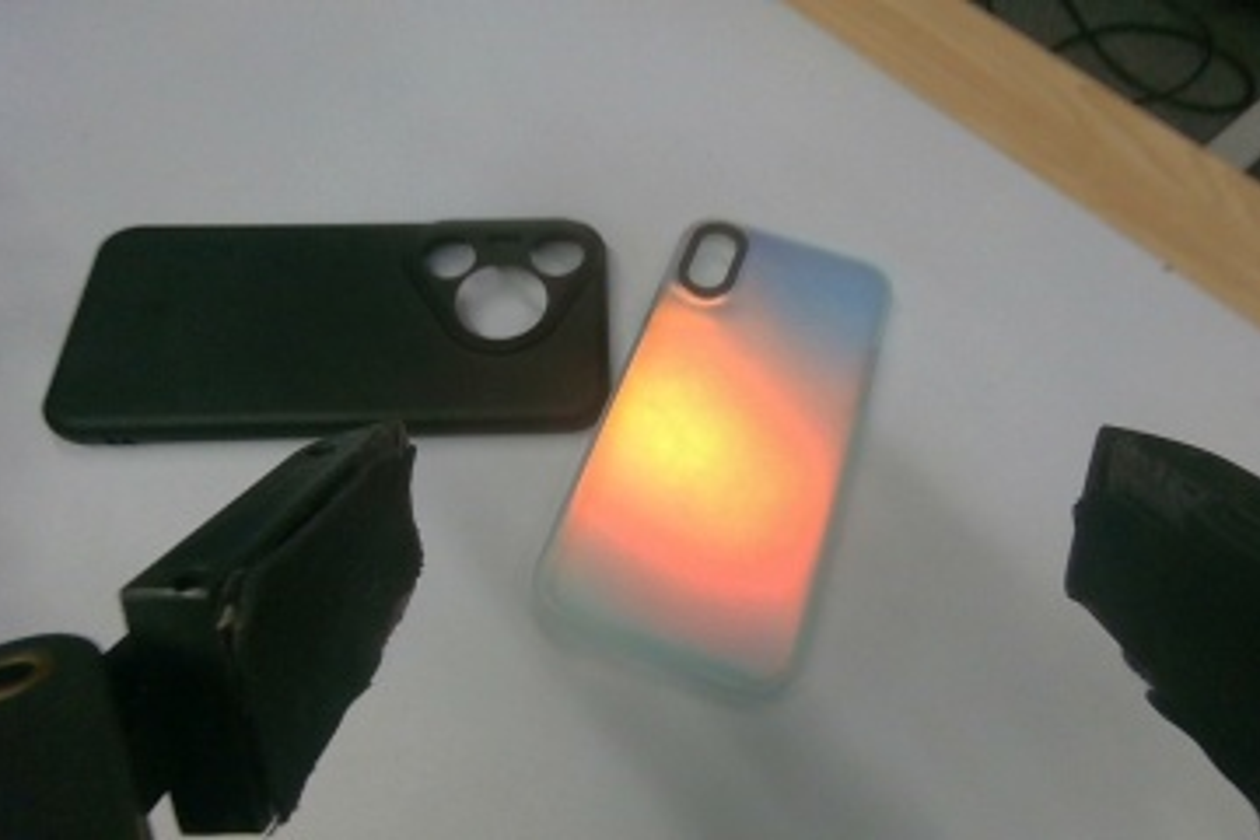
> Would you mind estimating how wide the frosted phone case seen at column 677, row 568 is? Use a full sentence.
From the image, the width of the frosted phone case seen at column 677, row 568 is estimated at 0.072 metres.
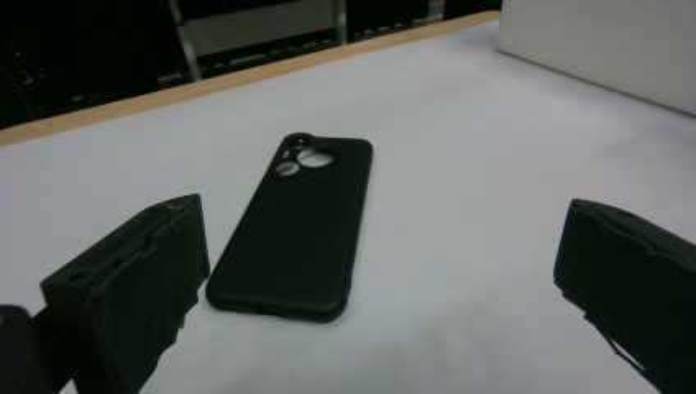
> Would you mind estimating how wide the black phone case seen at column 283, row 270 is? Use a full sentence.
From the image, the width of the black phone case seen at column 283, row 270 is estimated at 0.074 metres.
